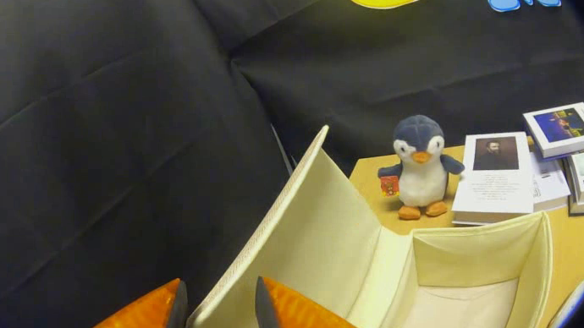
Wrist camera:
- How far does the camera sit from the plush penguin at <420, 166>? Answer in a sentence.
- From the viewpoint of this photo, the plush penguin at <420, 166> is 52.5 cm away.
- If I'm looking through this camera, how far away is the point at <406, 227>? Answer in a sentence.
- In this image, the depth of the point at <406, 227> is roughly 57.5 cm.
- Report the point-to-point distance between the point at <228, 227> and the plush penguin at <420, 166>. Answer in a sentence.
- The plush penguin at <420, 166> lies at a distance from the point at <228, 227> of about 63.1 cm.
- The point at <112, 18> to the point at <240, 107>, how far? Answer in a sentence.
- The point at <112, 18> and the point at <240, 107> are 56.5 cm apart.
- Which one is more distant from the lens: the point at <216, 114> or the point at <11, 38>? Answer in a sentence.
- Comparing the point at <11, 38> and the point at <216, 114>, the more distant object is the point at <216, 114>.
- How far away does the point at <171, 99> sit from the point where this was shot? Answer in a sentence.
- The scene depth at the point at <171, 99> is 73.6 cm.
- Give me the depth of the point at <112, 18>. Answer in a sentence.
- The camera is separated from the point at <112, 18> by 57.8 cm.
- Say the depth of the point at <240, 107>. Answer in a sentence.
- Seen from the camera, the point at <240, 107> lies at a depth of 96.2 cm.
